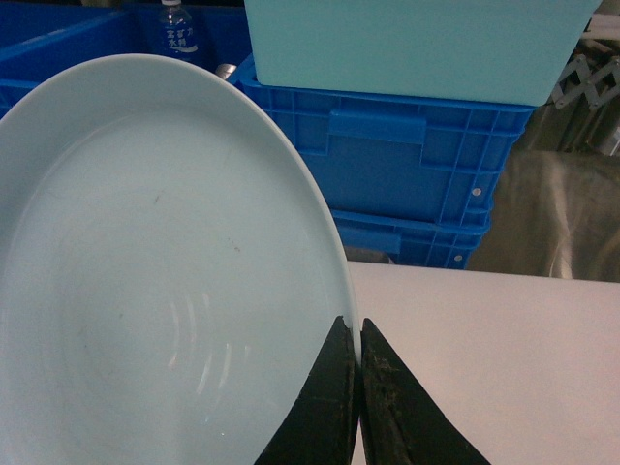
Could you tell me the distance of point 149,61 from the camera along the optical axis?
0.372 feet

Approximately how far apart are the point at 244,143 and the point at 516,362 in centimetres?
40.4

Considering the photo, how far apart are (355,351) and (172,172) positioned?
3.46 inches

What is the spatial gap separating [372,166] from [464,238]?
0.519 feet

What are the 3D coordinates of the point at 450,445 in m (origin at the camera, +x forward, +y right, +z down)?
(0.062, 0.022, 0.033)

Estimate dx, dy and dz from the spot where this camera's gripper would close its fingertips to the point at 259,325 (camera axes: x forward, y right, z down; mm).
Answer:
(16, -26, 2)

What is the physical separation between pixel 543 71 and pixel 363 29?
0.171 meters

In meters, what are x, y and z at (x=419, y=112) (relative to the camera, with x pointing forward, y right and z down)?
(0.400, 0.109, -0.134)

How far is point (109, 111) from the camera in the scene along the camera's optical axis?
5.28 inches

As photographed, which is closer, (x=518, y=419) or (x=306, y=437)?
(x=306, y=437)

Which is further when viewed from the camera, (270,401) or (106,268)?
(106,268)

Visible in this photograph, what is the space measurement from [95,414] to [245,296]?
72 mm

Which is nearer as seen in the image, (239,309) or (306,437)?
(306,437)

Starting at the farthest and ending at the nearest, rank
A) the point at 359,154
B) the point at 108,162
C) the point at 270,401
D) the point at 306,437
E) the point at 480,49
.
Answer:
the point at 359,154 > the point at 480,49 > the point at 108,162 > the point at 270,401 > the point at 306,437

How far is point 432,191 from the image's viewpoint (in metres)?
0.466

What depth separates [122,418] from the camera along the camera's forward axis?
0.435 feet

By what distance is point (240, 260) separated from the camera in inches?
4.77

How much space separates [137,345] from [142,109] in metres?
0.081

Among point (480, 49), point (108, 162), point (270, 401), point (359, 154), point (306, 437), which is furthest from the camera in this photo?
point (359, 154)

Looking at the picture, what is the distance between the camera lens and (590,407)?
0.369m

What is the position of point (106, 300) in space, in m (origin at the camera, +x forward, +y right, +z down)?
(0.140, -0.075, 0.021)

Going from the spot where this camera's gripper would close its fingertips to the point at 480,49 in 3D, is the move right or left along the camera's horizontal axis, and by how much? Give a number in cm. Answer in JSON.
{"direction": "right", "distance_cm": 14.3}

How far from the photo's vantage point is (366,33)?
14.07 inches

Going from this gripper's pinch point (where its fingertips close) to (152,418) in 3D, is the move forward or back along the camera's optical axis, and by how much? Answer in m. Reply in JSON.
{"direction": "forward", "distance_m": 0.027}

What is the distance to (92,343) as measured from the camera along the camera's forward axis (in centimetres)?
14.0

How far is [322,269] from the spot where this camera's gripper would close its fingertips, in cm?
1.7

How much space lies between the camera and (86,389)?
0.139 metres
